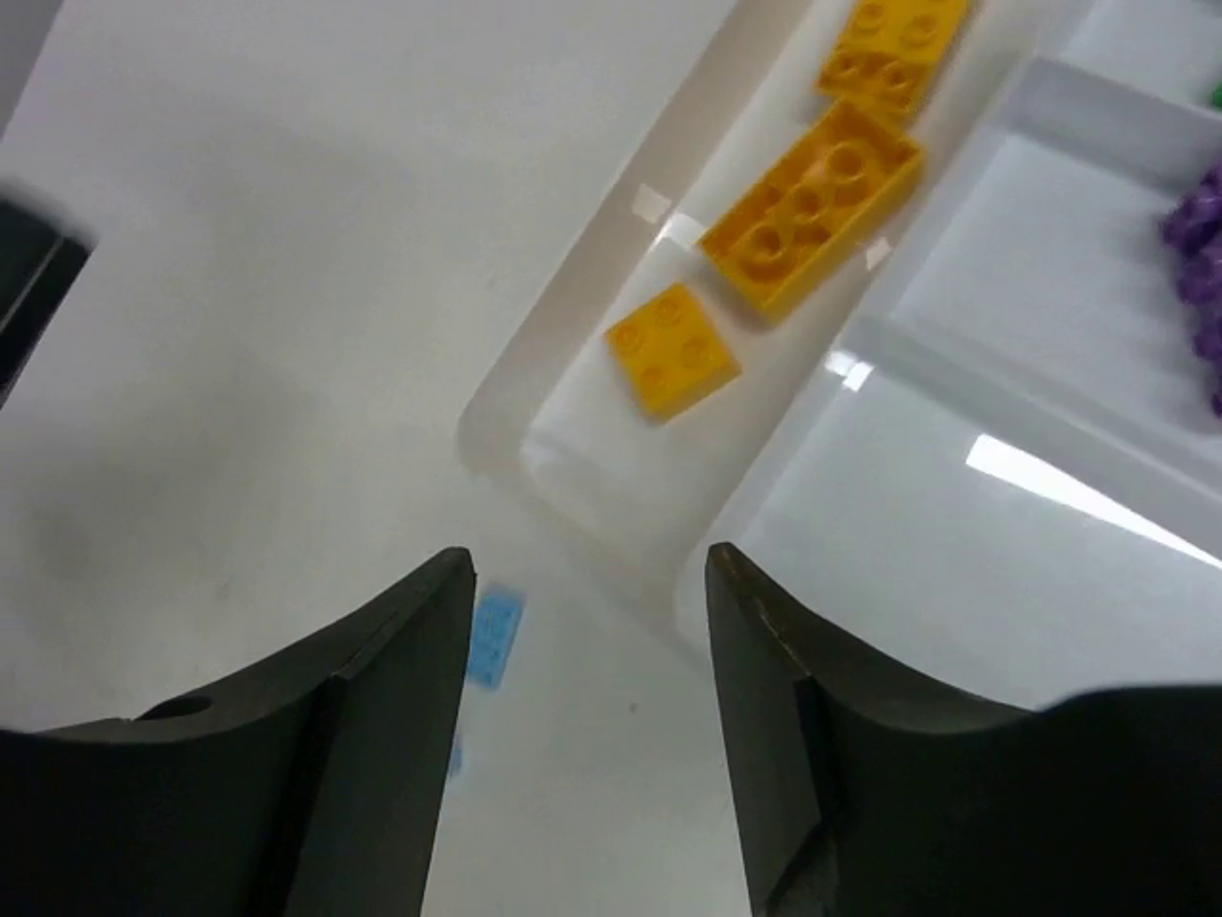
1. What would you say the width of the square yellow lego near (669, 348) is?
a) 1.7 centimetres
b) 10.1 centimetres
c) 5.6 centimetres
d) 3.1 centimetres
d
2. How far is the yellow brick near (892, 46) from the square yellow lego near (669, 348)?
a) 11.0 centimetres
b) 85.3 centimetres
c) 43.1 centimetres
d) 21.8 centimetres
a
